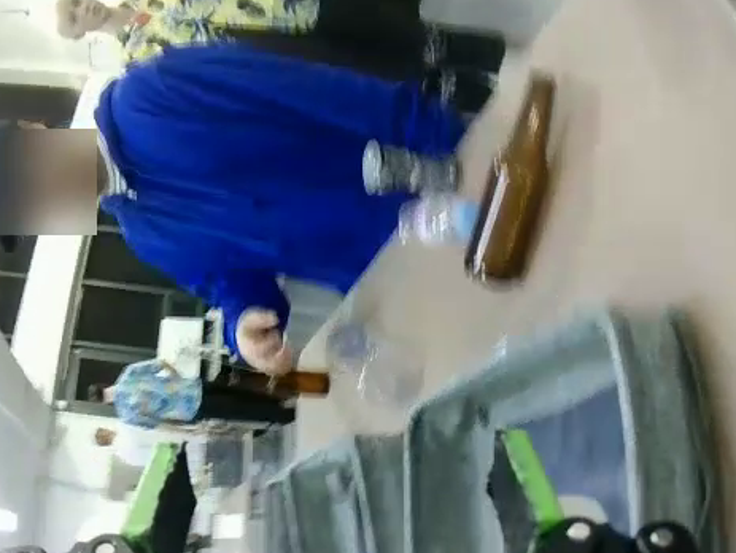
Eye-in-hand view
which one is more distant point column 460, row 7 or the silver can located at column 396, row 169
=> point column 460, row 7
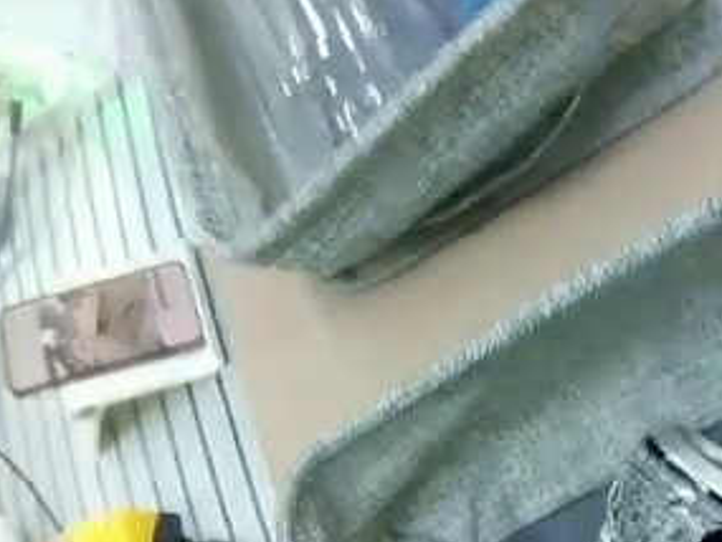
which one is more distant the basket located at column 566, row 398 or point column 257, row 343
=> point column 257, row 343
